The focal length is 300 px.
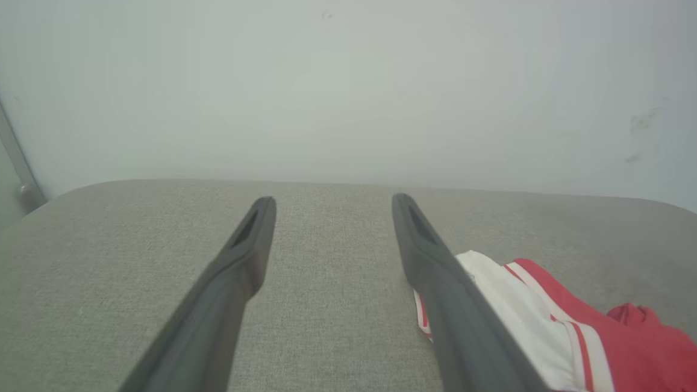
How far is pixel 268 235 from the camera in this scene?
93 millimetres

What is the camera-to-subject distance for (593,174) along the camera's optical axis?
0.69 m

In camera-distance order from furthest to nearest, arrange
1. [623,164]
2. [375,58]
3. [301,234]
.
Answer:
1. [623,164]
2. [375,58]
3. [301,234]

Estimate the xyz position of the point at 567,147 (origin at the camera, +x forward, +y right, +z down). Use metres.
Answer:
(0.649, 0.492, -0.110)

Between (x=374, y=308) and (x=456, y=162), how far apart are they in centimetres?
48.1

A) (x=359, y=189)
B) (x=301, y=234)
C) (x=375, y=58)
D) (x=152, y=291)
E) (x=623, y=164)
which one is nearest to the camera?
(x=152, y=291)

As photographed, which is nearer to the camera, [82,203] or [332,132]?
[82,203]

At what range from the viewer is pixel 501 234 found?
0.37 metres

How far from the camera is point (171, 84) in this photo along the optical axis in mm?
539

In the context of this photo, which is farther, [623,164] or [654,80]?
[623,164]

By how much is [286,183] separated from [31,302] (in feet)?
1.00

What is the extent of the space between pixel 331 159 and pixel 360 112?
0.12m

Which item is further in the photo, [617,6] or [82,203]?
[617,6]

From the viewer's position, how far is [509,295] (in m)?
0.24

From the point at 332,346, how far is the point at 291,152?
456mm

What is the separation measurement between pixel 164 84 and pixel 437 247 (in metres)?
0.63

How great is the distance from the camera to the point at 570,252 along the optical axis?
0.35 meters

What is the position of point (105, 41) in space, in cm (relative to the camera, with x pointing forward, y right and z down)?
(49.3, -43.3, -27.5)

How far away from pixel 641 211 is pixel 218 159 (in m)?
0.79

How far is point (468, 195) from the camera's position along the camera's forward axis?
470mm

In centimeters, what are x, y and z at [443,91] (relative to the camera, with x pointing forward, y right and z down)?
(57.3, 18.6, -20.6)

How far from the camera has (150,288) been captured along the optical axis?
264mm

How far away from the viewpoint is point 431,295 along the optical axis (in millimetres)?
74
